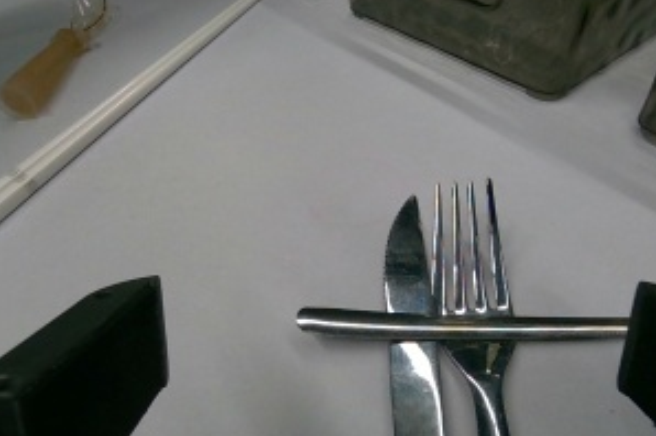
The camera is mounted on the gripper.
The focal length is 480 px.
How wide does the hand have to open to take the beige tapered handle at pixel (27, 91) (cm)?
Maybe 1.9 centimeters.
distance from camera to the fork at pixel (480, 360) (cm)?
Around 13.6 centimeters.
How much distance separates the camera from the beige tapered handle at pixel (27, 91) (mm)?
About 259 millimeters from the camera.
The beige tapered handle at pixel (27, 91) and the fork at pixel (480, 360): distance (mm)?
My estimate is 272 millimeters.
